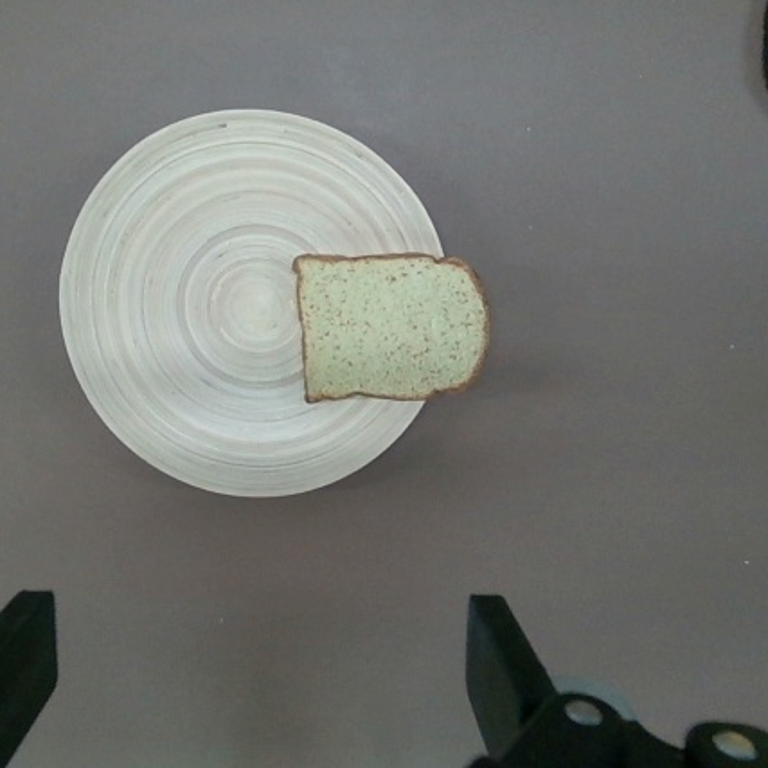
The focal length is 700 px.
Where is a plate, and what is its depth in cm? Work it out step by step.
Position in the image: (178, 281)
Opposite edges: (221, 491), (271, 111)
Apparent size = sqrt((271 - 221)**2 + (491 - 111)**2) = 383 px
Real size ~ 29.8 cm
Distance from the camera = focal length * real size / apparent size = 700 * 29.8 / 383 = 54.5 cm
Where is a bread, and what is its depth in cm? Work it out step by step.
Position in the image: (394, 326)
Opposite edges: (302, 329), (489, 325)
Apparent size = sqrt((489 - 302)**2 + (329 - 325)**2) = 187 px
Real size ~ 14.1 cm
Distance from the camera = focal length * real size / apparent size = 700 * 14.1 / 187 = 52.8 cm
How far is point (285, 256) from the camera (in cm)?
55.1
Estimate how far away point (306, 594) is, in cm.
61.4
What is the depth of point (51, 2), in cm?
52.9
